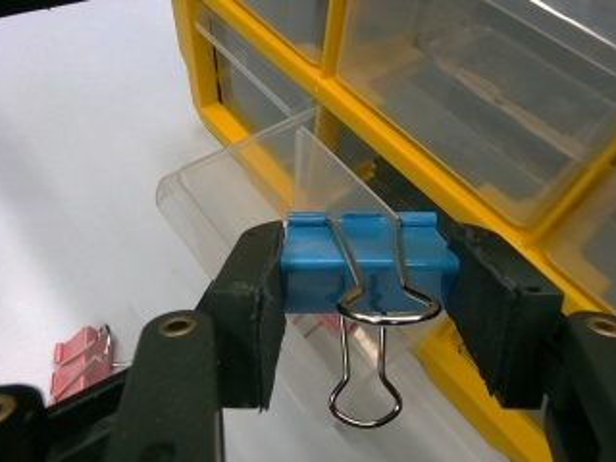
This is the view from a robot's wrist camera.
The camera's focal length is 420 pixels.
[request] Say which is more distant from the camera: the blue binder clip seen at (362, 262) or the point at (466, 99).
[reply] the point at (466, 99)
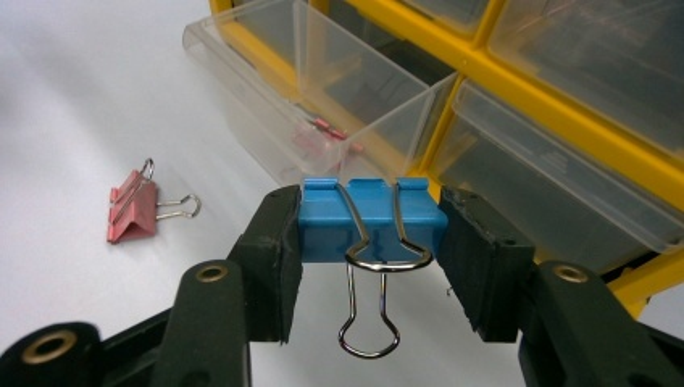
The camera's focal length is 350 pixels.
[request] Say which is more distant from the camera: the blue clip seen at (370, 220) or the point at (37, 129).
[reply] the point at (37, 129)
